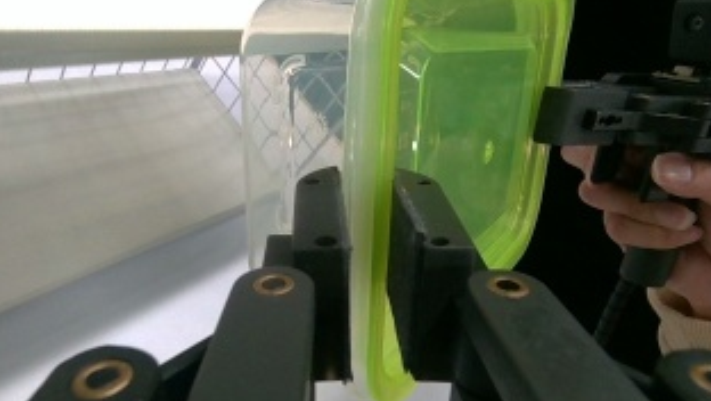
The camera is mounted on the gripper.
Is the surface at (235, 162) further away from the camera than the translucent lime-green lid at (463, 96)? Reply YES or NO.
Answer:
YES
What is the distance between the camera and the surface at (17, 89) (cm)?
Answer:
35 centimeters
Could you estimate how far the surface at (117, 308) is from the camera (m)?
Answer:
0.31 meters
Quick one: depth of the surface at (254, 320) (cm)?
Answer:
7 centimeters
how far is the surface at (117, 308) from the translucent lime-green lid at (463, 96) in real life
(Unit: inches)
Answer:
10 inches
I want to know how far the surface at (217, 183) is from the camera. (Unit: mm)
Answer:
424 millimeters
